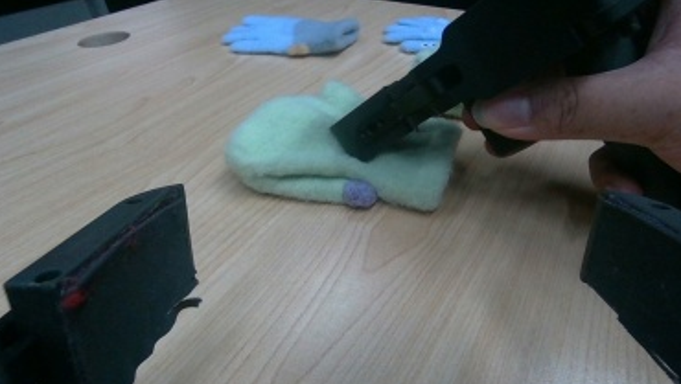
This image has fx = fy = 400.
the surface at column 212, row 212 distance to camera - 0.195 m
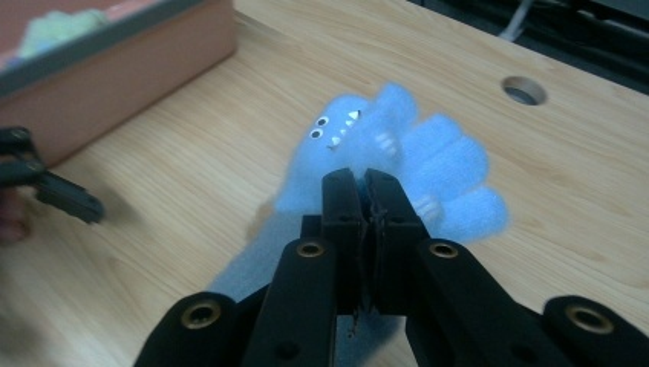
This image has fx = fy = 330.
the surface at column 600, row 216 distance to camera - 0.280 m
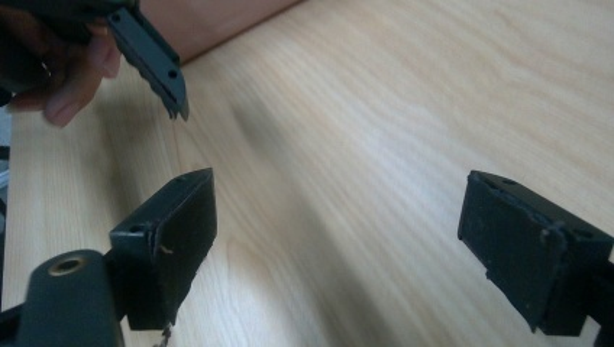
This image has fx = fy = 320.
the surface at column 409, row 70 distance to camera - 0.201 m
